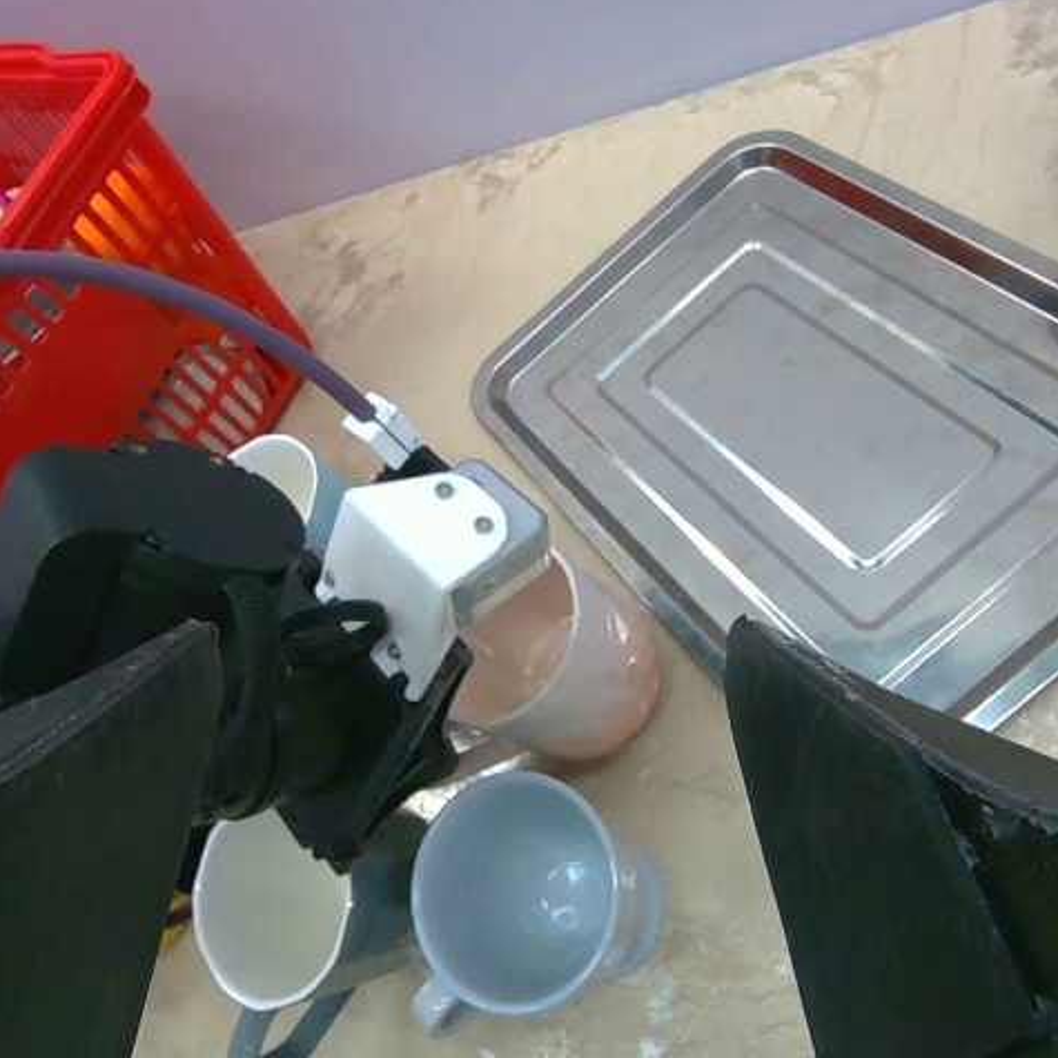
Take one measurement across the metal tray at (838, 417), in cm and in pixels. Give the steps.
True size ≈ 25.8 cm
Opposite edges: (664, 618), (1054, 266)
Apparent size = √((1054 − 664)² + (618 − 266)²) = 525 px
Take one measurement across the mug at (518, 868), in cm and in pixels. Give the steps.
True size ≈ 8.5 cm
Opposite edges: (498, 777), (551, 1009)
Apparent size = √((551 − 498)² + (1009 − 777)²) = 238 px
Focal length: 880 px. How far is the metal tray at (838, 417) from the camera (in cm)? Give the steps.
Depth = focal length × true size ÷ apparent size = 880 × 25.8 ÷ 525 = 43.2 cm
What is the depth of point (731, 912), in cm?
37.8
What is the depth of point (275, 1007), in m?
0.34
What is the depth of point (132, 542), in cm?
19.8
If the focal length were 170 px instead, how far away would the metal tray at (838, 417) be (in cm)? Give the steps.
Depth = focal length × true size ÷ apparent size = 170 × 25.8 ÷ 525 = 8.4 cm
